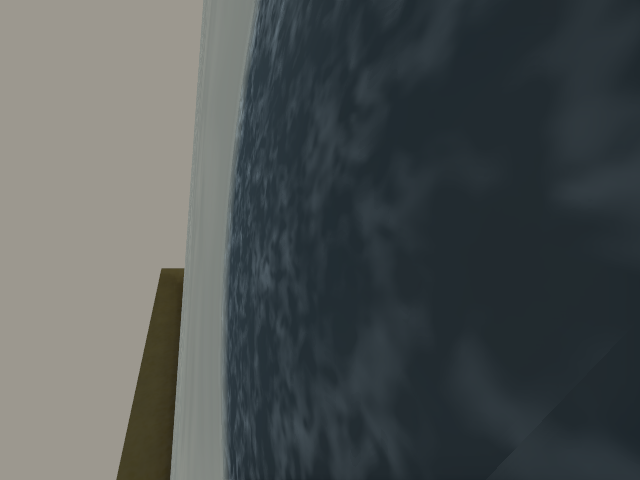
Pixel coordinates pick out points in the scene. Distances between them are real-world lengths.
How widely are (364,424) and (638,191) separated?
0.16m

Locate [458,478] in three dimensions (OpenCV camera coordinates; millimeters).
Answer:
(57, 98, 96)

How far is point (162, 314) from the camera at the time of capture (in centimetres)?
230.7

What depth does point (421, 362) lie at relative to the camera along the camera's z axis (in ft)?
0.38

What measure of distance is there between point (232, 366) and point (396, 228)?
1.705 ft

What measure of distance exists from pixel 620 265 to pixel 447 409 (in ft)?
0.27

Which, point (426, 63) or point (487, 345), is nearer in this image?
point (487, 345)

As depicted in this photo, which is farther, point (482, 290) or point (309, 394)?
point (309, 394)

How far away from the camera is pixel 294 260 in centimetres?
25.4

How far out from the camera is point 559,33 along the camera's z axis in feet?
0.25

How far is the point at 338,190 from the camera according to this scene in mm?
187

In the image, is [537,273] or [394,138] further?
[394,138]

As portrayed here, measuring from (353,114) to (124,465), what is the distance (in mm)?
2087

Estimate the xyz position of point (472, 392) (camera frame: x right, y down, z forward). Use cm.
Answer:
(6.1, 6.1, 9.4)

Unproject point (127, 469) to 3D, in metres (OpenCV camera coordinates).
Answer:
(-1.064, 1.269, 1.301)

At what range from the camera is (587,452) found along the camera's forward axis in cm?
6.7

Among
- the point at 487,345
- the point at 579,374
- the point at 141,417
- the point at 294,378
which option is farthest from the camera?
the point at 141,417

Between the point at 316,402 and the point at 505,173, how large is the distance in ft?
0.68

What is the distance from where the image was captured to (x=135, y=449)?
1.38m

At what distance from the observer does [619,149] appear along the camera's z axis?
0.214 ft

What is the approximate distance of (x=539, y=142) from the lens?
8.0 centimetres

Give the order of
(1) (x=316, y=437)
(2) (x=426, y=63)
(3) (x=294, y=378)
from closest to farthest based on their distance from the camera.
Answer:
(2) (x=426, y=63), (1) (x=316, y=437), (3) (x=294, y=378)

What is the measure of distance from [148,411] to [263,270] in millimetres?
1948
